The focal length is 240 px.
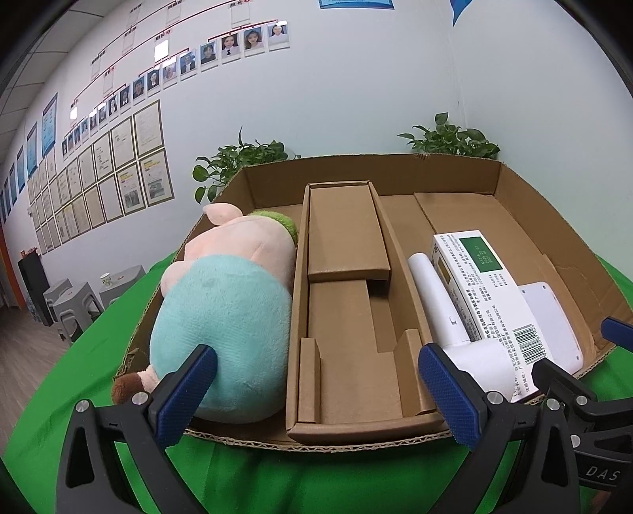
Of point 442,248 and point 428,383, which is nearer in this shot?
point 428,383

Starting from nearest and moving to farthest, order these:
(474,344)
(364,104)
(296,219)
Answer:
(474,344)
(296,219)
(364,104)

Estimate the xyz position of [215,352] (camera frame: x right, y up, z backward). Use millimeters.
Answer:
(-50, -39, -109)

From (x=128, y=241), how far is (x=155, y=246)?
0.934 feet

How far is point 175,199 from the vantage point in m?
1.239

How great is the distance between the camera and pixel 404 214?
33.4cm

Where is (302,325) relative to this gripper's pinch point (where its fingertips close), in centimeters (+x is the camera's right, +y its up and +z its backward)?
(-0.9, 0.1, -2.5)

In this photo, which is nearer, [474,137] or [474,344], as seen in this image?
[474,344]

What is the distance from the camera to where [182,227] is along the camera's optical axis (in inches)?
51.77

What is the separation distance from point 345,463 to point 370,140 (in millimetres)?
1248

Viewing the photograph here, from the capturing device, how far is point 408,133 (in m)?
0.974

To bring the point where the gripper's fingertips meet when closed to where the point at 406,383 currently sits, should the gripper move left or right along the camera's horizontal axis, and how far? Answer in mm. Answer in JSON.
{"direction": "right", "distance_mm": 52}

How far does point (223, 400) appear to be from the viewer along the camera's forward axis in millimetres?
106

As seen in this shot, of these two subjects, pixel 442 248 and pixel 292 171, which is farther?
pixel 292 171

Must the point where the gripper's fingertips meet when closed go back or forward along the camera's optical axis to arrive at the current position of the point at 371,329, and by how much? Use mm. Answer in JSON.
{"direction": "forward", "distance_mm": 38}

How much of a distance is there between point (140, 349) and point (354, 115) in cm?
124.5

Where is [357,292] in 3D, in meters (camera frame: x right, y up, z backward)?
(0.034, -0.016, -0.196)

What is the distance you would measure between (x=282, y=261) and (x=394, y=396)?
0.123 m

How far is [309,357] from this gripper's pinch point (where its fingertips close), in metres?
0.013

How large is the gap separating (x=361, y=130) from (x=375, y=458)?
125.0 centimetres

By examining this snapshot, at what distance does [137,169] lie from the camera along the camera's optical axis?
115.2 centimetres

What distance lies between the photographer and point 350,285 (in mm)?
202

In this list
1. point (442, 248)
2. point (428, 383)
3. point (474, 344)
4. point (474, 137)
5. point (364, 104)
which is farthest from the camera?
point (364, 104)

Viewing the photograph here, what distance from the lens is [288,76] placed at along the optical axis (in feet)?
3.028

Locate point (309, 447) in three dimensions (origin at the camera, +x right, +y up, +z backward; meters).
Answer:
(-0.003, -0.093, -0.105)

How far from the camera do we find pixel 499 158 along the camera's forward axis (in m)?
0.739

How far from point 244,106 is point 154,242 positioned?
103.4 cm
